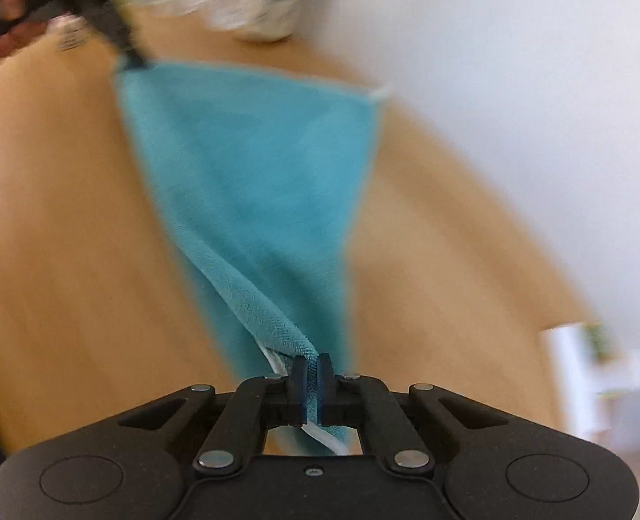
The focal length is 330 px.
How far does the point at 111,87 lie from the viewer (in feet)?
0.915

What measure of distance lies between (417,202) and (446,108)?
0.141 meters

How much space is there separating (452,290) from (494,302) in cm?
4.7

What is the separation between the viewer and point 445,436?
0.064m

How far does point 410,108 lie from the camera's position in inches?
14.44

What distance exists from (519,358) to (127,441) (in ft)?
0.934

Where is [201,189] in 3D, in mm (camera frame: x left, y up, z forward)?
(84, 51, 223)

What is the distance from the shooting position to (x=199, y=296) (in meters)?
0.197

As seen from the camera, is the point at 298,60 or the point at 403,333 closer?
the point at 403,333

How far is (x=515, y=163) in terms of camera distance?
30.6 cm

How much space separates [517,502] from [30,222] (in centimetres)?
31.1

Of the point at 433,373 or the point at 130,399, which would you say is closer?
the point at 130,399

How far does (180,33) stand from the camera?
366mm

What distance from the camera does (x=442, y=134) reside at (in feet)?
1.170

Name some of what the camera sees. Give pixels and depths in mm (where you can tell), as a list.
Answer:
- towel (252, 179): 246 mm
- white hem (325, 439)

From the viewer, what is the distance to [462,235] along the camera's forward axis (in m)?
0.287

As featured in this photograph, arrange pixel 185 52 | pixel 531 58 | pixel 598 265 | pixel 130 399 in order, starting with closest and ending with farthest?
pixel 130 399 < pixel 531 58 < pixel 598 265 < pixel 185 52

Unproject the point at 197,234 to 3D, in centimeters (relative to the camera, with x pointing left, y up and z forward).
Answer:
(8.0, 1.7, 20.8)
